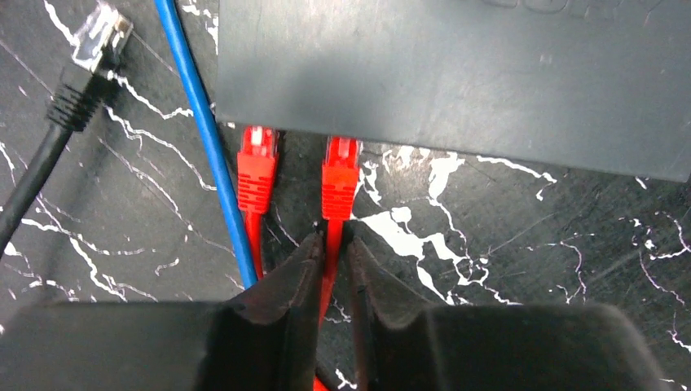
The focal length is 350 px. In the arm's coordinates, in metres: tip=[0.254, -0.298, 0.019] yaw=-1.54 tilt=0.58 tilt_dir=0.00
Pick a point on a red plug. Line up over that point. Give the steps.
Red plug: at (257, 156)
Going straight down, the gripper lands at: (333, 240)
Gap right in the picture ~ -0.026 m
Gap up in the picture ~ 0.039 m
Picture right, in the arm's axes = (cos(yaw), sin(yaw)) = (cos(-1.54), sin(-1.54)) = (0.031, -1.000)
Picture up, in the arm's axes = (-sin(yaw), cos(yaw)) = (1.000, 0.031)
Move = gap right * picture right + gap up * picture up = -0.026 * (0.031, -1.000) + 0.039 * (1.000, 0.031) = (0.038, 0.027) m
New position = tip + move = (0.254, -0.298) + (0.038, 0.027) = (0.292, -0.271) m
Length of the move = sqrt(0.038**2 + 0.027**2) = 0.047 m
Lined up to begin with (within 0.02 m)? 0.047 >= 0.02, so no
